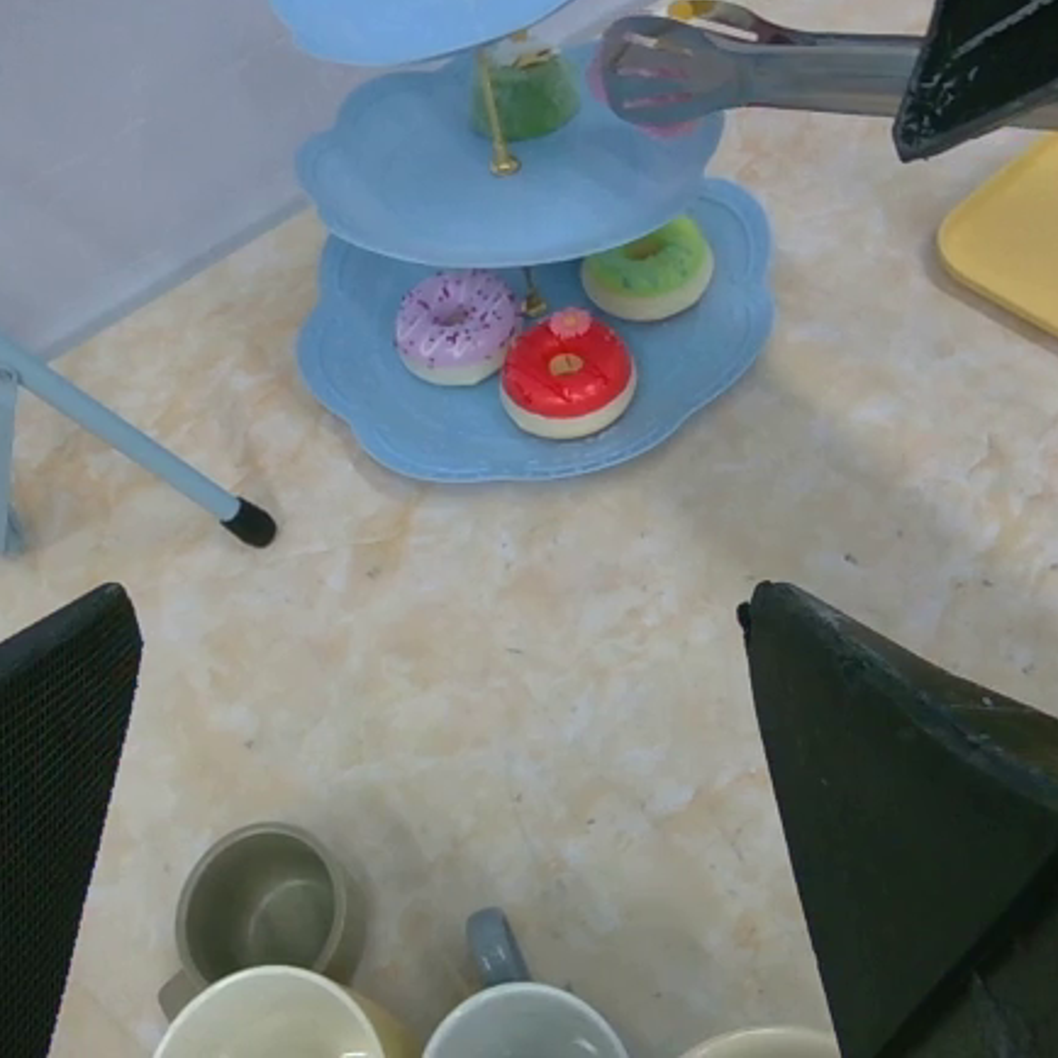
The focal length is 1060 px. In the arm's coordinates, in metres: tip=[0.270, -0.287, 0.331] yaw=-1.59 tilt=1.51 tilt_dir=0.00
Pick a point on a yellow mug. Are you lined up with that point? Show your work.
Yellow mug: pixel (276, 1010)
Spot straight below the gripper: (614, 1013)
Error right in the picture ≈ -0.099 m
Error up in the picture ≈ -0.012 m
Picture right, in the arm's axes = (cos(yaw), sin(yaw)) = (cos(-1.59), sin(-1.59)) = (-0.019, -1.000)
Picture up, in the arm's axes = (-sin(yaw), cos(yaw)) = (1.000, -0.019)
Move = error right · picture right + error up · picture up = -0.099 · (-0.019, -1.000) + (-0.012) · (1.000, -0.019) = (-0.010, 0.099) m
New position = tip + move = (0.270, -0.287) + (-0.010, 0.099) = (0.260, -0.188) m
Distance to move = √((-0.010)² + 0.099²) = 0.100 m
Lined up (within 0.02 m)? 0.100 ≥ 0.02, so no
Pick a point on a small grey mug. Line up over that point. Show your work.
Small grey mug: pixel (269, 898)
Spot straight below the gripper: (614, 1013)
Error right in the picture ≈ -0.136 m
Error up in the picture ≈ 0.044 m
Picture right, in the arm's axes = (cos(yaw), sin(yaw)) = (cos(-1.59), sin(-1.59)) = (-0.019, -1.000)
Picture up, in the arm's axes = (-sin(yaw), cos(yaw)) = (1.000, -0.019)
Move = error right · picture right + error up · picture up = -0.136 · (-0.019, -1.000) + 0.044 · (1.000, -0.019) = (0.047, 0.135) m
New position = tip + move = (0.270, -0.287) + (0.047, 0.135) = (0.317, -0.152) m
Distance to move = √(0.047² + 0.135²) = 0.143 m
Lined up already (within 0.02 m)? 0.143 ≥ 0.02, so no
